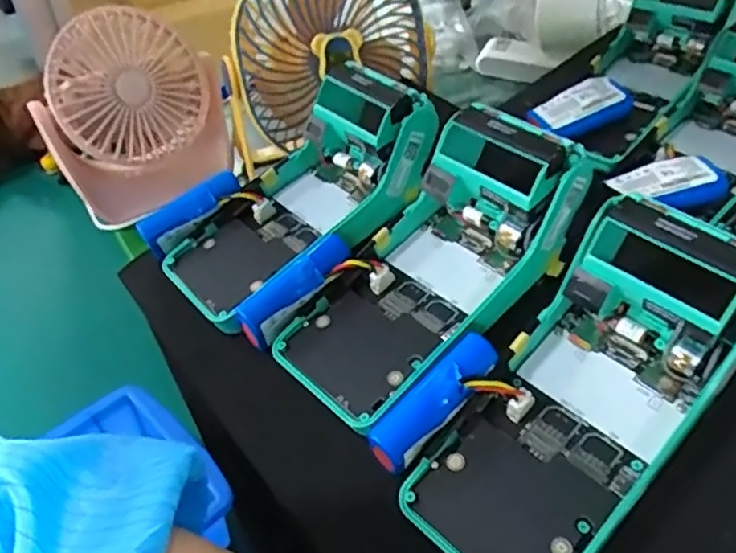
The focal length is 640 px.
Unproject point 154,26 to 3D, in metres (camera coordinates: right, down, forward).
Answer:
(-0.161, -0.189, 0.488)

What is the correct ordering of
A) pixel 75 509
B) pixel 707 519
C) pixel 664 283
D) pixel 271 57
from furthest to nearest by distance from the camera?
pixel 271 57, pixel 664 283, pixel 707 519, pixel 75 509

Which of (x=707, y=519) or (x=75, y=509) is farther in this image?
(x=707, y=519)

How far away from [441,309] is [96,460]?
0.185m

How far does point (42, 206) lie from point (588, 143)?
0.449 m

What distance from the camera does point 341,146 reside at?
403 mm

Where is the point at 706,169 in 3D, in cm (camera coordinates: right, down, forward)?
(20.9, -6.6, 39.8)

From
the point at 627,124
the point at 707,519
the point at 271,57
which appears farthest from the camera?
the point at 271,57

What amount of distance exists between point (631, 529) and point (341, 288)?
0.572ft

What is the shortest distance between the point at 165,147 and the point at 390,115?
0.251 m

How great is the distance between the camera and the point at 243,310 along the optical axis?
327 millimetres

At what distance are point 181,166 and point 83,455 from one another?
37.2 centimetres

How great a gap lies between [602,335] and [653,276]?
0.186ft

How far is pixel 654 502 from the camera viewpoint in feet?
0.869

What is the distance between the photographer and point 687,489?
0.266m

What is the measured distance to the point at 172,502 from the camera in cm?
19.3

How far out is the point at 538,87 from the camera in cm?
54.0

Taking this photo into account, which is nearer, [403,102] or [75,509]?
[75,509]

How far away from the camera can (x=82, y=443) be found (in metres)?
0.202

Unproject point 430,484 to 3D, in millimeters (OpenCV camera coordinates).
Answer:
(27, 89, 276)

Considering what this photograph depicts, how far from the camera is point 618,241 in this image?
0.310m

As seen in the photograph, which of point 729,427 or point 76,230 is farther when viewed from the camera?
point 76,230

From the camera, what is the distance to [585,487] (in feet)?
0.858
